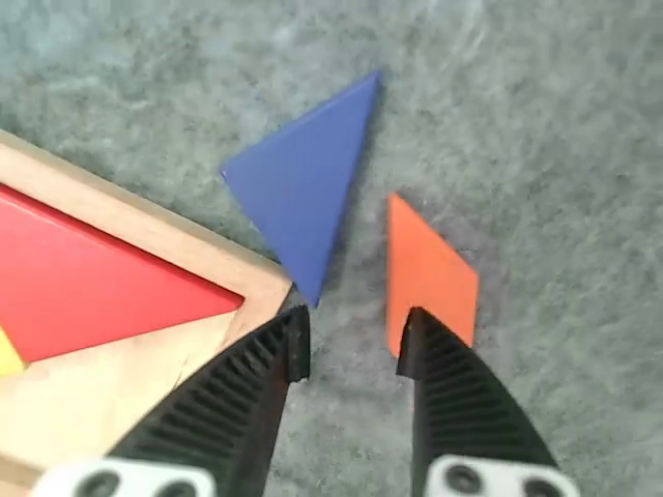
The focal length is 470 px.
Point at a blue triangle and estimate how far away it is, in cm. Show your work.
Pixel: (291, 180)
Edges: (236, 156), (348, 189)
Span in pixels = sqrt((348 - 236)^2 + (189 - 156)^2) = 117 px
Real span: about 3.0 cm
Distance from the camera = focal length * real span / span in pixels = 470 * 3.0 / 117 = 12.1 cm
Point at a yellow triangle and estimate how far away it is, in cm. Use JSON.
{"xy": [12, 364], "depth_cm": 13.8}
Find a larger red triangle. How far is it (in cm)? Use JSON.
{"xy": [79, 289], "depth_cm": 12.8}
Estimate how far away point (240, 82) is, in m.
0.122
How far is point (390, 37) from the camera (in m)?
0.119
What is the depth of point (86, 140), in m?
0.126
